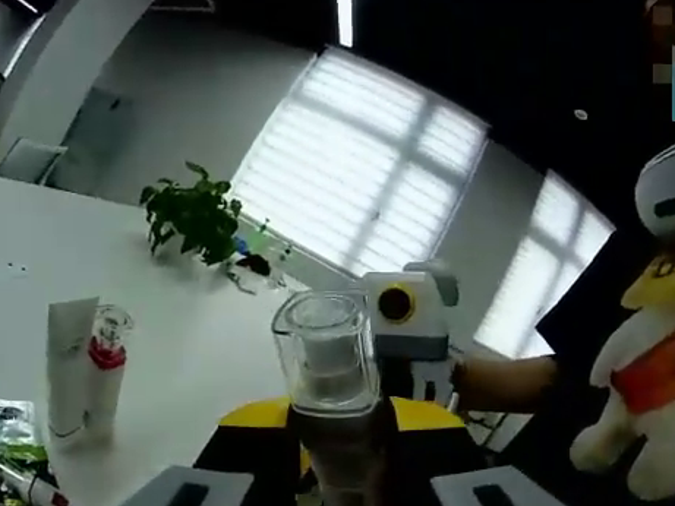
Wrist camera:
What's the as-the-crow-flies distance from the surface at (539, 275) to the surface at (278, 202)? Answer in centimetres. No need to be exact.
=> 248 centimetres
What's the as-the-crow-flies distance from the surface at (359, 141) to the surface at (482, 284)? Answer in centimetres. No need to be exact.
=> 164 centimetres
What's the as-the-crow-flies distance from the surface at (211, 69) to the surface at (315, 97)? Answer in centimetres. No need to be exact.
=> 112 centimetres
